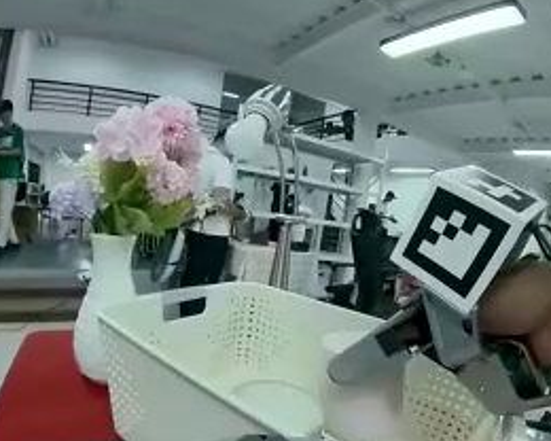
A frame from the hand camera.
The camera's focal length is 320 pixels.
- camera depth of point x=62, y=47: 451.2 centimeters
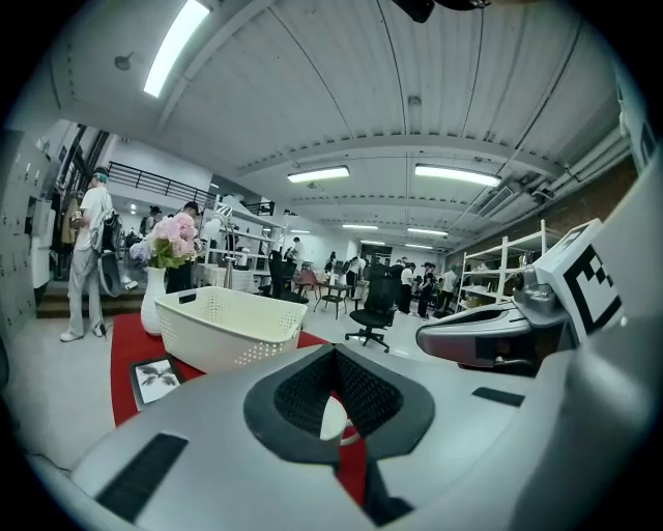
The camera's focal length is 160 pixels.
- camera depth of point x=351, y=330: 257.4 centimeters
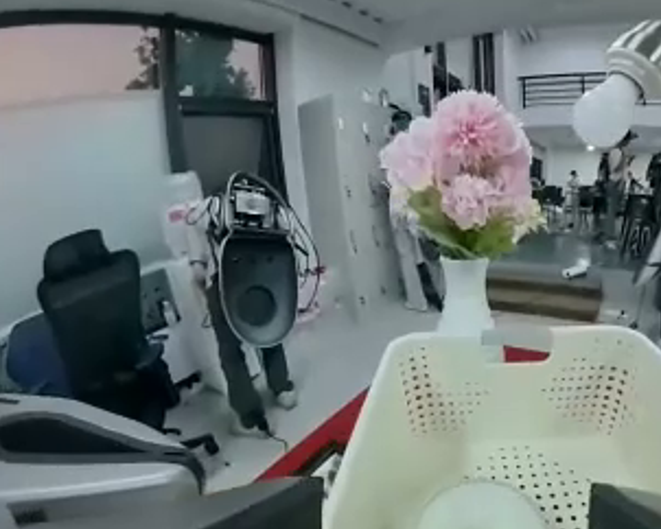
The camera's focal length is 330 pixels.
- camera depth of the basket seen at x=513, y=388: 28.0 centimeters
